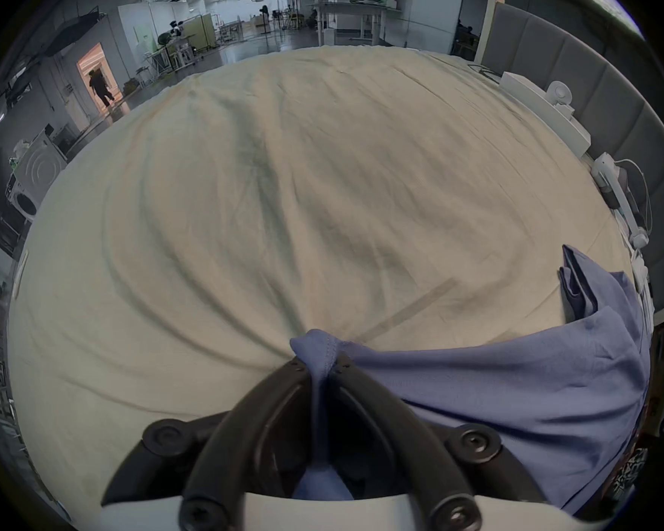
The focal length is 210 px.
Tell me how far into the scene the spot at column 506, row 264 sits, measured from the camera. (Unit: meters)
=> About 0.119 metres
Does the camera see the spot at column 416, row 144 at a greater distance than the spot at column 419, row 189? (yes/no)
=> Yes
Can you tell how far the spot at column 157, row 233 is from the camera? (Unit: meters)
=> About 0.130 metres
